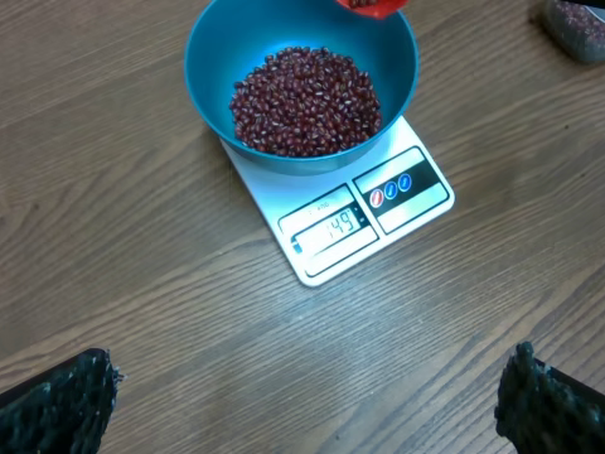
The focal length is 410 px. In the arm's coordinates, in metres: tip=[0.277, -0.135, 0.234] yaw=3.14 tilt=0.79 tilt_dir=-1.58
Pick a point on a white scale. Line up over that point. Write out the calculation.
White scale: at (342, 212)
Spot straight below the gripper: (310, 372)
Offset right in the picture ≈ 0.025 m
Offset up in the picture ≈ 0.127 m
Picture right, in the arm's axes = (cos(yaw), sin(yaw)) = (cos(3.14), sin(3.14)) = (-1.000, 0.002)
Picture up, in the arm's axes = (-sin(yaw), cos(yaw)) = (-0.002, -1.000)
Move = offset right * picture right + offset up * picture up = 0.025 * (-1.000, 0.002) + 0.127 * (-0.002, -1.000) = (-0.025, -0.127) m
Target = tip + move = (0.277, -0.135) + (-0.025, -0.127) = (0.252, -0.262) m
Distance to move = sqrt((-0.025)^2 + (-0.127)^2) = 0.129 m
Already lined up (within 0.02 m)? 0.129 >= 0.02, so no
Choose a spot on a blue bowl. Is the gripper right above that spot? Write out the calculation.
Blue bowl: at (246, 29)
Spot straight below the gripper: (310, 372)
Offset right in the picture ≈ -0.057 m
Offset up in the picture ≈ 0.270 m
Picture right, in the arm's axes = (cos(yaw), sin(yaw)) = (cos(3.14), sin(3.14)) = (-1.000, 0.002)
Picture up, in the arm's axes = (-sin(yaw), cos(yaw)) = (-0.002, -1.000)
Move = offset right * picture right + offset up * picture up = -0.057 * (-1.000, 0.002) + 0.270 * (-0.002, -1.000) = (0.056, -0.270) m
Target = tip + move = (0.277, -0.135) + (0.056, -0.270) = (0.333, -0.405) m
Distance to move = sqrt(0.056^2 + (-0.270)^2) = 0.276 m
Lined up (within 0.02 m)? 0.276 >= 0.02, so no
